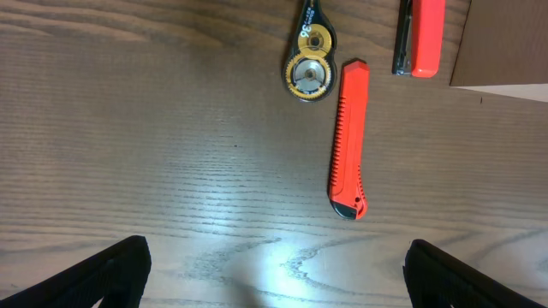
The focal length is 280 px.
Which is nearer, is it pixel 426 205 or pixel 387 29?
pixel 387 29

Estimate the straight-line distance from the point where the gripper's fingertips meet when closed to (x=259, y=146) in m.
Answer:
0.173

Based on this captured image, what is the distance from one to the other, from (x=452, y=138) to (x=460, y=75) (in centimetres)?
6.2

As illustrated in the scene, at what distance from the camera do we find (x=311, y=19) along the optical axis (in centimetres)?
23.1

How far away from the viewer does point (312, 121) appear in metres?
0.263

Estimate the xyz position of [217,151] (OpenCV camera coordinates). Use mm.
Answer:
(-54, -3, 259)

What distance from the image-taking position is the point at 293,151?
0.875ft

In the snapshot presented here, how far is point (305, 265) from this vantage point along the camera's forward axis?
0.295 m

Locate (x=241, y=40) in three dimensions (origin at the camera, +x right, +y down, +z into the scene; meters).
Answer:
(-0.030, -0.099, 0.240)

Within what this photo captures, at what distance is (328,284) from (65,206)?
273mm

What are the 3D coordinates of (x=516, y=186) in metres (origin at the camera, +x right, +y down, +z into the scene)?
(0.265, 0.036, 0.303)

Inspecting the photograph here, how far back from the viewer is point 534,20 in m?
0.200

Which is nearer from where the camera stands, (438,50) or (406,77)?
(438,50)

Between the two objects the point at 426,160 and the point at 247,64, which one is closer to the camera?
the point at 247,64

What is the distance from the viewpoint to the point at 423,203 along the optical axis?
29.5 centimetres

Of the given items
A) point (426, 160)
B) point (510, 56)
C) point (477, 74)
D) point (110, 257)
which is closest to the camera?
point (110, 257)

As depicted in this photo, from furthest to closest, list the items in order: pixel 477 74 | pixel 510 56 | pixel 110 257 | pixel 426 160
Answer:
pixel 426 160, pixel 477 74, pixel 510 56, pixel 110 257

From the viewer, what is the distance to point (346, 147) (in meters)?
0.258

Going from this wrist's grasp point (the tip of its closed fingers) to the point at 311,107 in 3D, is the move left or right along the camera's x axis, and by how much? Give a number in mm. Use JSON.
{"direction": "right", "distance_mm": 34}

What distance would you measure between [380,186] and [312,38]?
160 mm

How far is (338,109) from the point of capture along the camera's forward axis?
262 mm

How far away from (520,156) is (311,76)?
24.7 centimetres

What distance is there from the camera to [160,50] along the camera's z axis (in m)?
0.235

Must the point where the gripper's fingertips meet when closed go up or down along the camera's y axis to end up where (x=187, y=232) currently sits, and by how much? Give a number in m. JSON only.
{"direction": "down", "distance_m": 0.043}

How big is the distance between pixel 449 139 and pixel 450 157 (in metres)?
0.020

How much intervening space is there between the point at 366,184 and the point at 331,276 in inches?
4.30

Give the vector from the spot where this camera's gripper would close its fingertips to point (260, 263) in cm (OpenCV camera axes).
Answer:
(-1.5, 8.0, 19.4)
